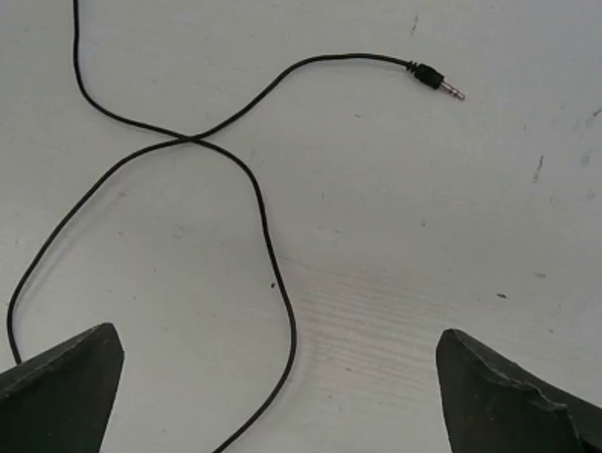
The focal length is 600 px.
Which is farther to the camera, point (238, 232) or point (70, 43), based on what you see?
point (70, 43)

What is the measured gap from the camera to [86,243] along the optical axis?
31.5 cm

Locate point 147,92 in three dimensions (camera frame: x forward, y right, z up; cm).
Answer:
(33.8, -8.5, 7.4)

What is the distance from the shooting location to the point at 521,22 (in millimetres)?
329

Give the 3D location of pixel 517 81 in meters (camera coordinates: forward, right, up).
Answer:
(0.318, 0.113, 0.075)

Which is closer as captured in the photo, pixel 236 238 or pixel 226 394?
pixel 226 394

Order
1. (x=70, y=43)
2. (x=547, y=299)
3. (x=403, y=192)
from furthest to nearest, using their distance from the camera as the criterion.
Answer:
(x=70, y=43), (x=403, y=192), (x=547, y=299)

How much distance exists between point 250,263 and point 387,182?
81 millimetres

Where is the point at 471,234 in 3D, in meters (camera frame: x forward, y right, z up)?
(0.296, 0.084, -0.004)

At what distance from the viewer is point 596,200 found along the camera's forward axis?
11.60 inches

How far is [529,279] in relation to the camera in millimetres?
286

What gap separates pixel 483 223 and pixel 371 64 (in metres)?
0.106

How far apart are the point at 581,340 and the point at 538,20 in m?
0.172

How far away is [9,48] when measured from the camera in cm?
35.6

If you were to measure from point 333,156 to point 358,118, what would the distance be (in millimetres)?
25

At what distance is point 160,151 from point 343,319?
0.134 m

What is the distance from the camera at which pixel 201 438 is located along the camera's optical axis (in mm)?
278

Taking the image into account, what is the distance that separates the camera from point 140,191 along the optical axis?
0.320 m

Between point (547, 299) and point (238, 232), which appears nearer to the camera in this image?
point (547, 299)

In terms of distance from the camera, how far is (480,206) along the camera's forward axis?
300mm

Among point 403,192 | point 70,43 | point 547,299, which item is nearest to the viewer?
point 547,299

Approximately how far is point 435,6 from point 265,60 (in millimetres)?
97

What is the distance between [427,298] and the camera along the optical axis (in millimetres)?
288
